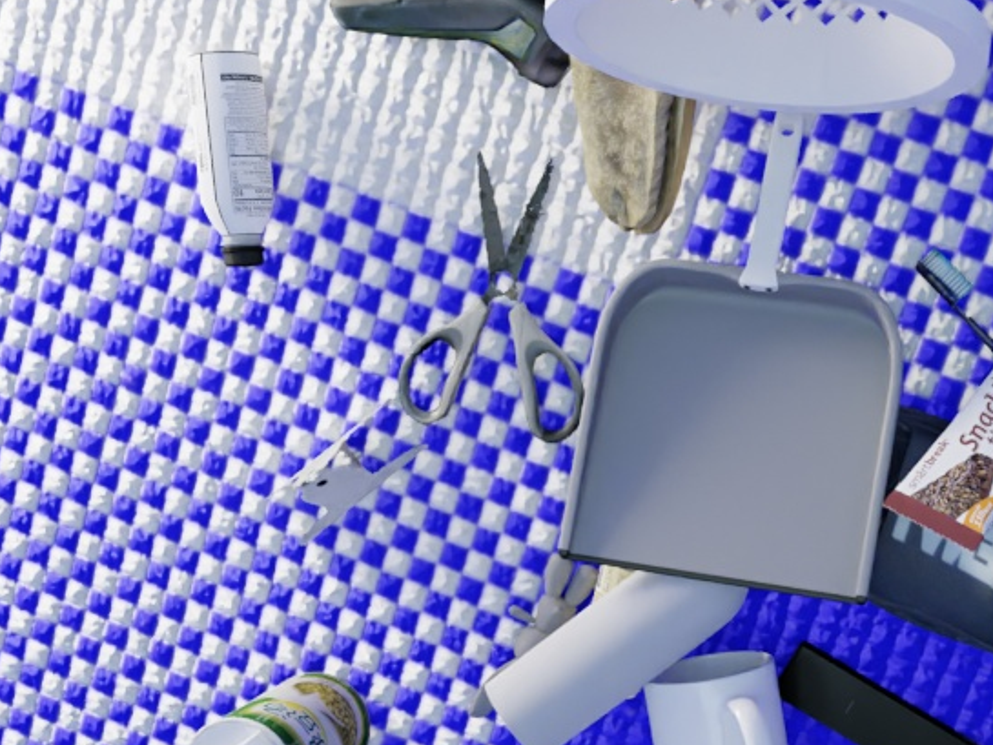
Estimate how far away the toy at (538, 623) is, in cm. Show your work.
Opposite edges: (579, 564), (479, 717)
Actual size ~ 10.6 cm
Apparent size = sqrt((579 - 479)**2 + (717 - 564)**2) = 183 px
Focal length ~ 1670 px
Depth = focal length * actual size / apparent size = 1670 * 10.6 / 183 = 96.7 cm
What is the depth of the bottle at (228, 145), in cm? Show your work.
Opposite edges: (225, 51), (241, 267)
Actual size ~ 12.1 cm
Apparent size = sqrt((241 - 225)**2 + (267 - 51)**2) = 217 px
Depth = focal length * actual size / apparent size = 1670 * 12.1 / 217 = 93.1 cm
